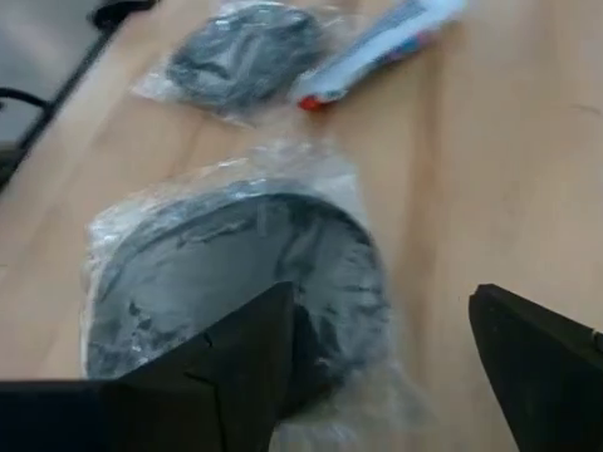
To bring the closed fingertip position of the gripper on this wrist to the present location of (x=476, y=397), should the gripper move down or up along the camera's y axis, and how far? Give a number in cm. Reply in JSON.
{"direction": "down", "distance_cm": 2.7}

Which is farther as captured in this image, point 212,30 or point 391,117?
point 212,30

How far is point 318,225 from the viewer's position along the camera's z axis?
0.13 metres

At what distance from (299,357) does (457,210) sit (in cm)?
7.3

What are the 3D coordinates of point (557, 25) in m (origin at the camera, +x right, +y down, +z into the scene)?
(0.114, -0.089, 0.170)

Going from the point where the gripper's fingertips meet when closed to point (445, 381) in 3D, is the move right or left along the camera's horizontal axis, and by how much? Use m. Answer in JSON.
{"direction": "right", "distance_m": 0.019}

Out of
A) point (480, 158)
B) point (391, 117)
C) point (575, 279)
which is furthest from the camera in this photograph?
point (391, 117)

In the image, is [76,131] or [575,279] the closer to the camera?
[575,279]

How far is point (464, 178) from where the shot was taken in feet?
0.47

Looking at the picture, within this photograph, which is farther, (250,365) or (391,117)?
(391,117)

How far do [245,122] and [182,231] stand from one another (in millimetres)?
81

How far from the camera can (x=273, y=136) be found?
190 millimetres

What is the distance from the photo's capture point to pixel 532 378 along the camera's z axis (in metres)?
0.07

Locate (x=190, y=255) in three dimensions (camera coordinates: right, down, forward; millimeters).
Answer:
(-36, 10, 136)

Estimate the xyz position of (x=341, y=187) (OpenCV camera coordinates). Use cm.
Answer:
(1.6, -1.5, 16.0)

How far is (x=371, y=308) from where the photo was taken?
12.1 centimetres

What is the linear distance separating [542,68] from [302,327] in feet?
0.47

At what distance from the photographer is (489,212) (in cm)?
13.3

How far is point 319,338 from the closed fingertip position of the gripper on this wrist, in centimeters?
2.3

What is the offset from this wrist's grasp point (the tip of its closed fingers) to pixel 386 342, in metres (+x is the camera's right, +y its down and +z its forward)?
(0.004, 0.015, 0.012)

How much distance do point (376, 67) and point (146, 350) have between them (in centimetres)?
14.5

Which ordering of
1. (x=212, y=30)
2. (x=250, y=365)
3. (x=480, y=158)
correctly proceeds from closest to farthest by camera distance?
(x=250, y=365)
(x=480, y=158)
(x=212, y=30)

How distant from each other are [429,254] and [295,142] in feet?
0.27

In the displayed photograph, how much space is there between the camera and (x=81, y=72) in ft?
0.95

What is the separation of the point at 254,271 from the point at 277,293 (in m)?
0.03

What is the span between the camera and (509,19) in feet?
0.60

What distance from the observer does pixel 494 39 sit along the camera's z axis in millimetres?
178
